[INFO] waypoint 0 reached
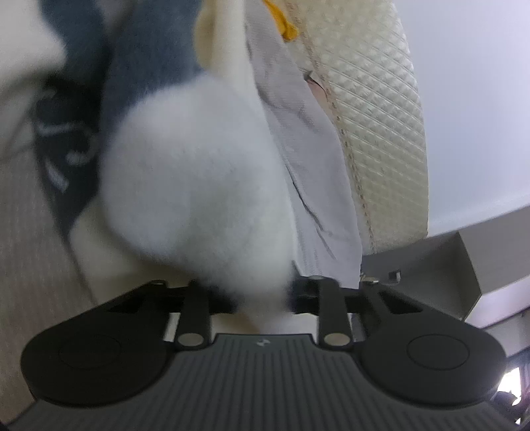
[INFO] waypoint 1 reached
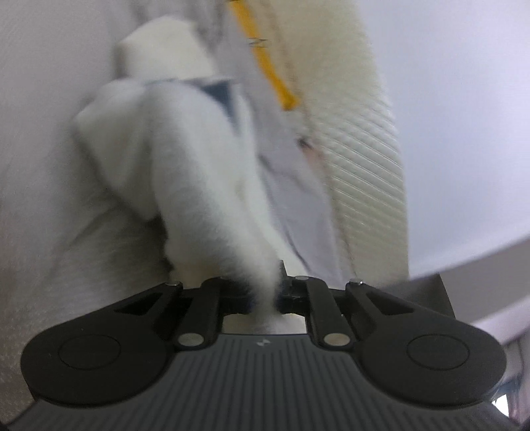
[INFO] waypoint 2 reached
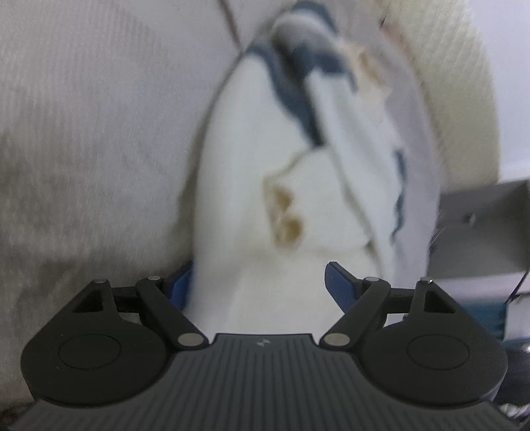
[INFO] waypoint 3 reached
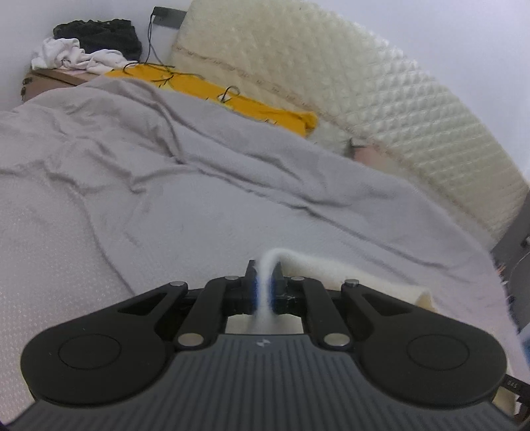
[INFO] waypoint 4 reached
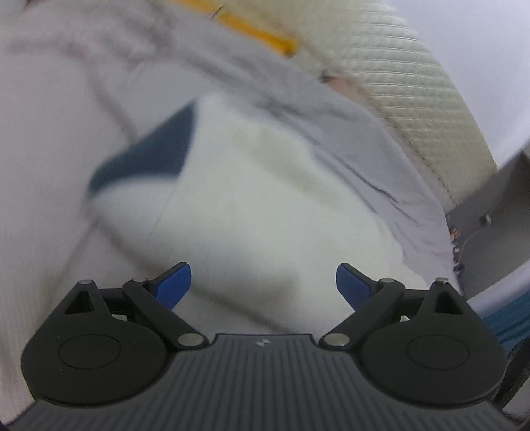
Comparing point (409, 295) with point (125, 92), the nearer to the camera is point (409, 295).
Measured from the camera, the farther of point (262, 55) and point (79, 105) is point (262, 55).
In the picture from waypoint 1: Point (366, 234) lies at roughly 1.154 m from the camera.
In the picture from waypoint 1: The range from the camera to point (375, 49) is 0.818 m.
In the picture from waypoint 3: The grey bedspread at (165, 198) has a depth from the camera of 0.327 m.
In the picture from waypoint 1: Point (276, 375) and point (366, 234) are 1.218 m apart.
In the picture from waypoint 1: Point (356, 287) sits 0.088 m from the camera.
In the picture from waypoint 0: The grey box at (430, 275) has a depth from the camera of 1.310 m.
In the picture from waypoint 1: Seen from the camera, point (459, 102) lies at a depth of 0.827 m.
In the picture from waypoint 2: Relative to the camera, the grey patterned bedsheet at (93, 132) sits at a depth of 0.118 m.
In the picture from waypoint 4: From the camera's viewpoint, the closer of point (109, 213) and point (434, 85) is point (109, 213).
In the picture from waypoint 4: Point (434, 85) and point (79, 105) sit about 1.126 m from each other.
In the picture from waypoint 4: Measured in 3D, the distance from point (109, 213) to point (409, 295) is 0.218 m.
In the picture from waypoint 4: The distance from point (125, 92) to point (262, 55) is 0.378 m.
